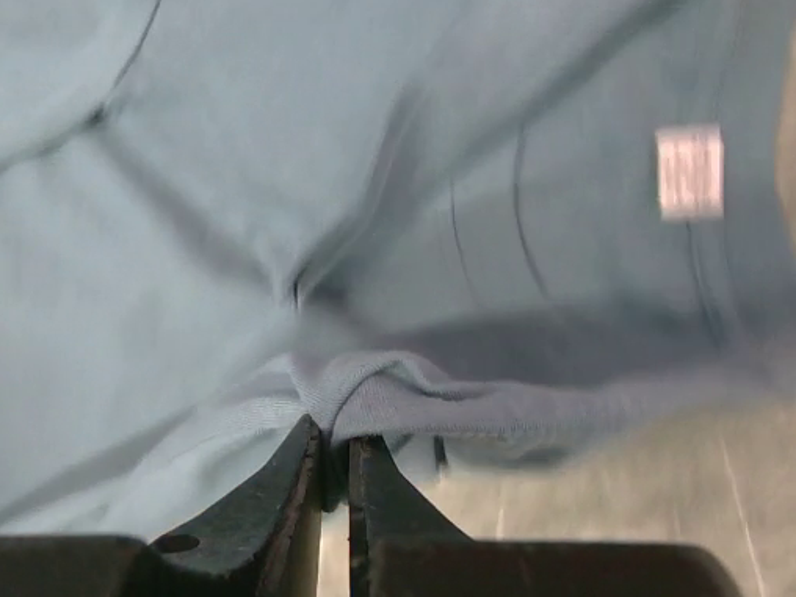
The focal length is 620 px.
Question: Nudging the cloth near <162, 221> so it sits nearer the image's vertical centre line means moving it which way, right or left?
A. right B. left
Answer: A

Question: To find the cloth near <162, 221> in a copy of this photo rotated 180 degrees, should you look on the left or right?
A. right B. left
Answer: A

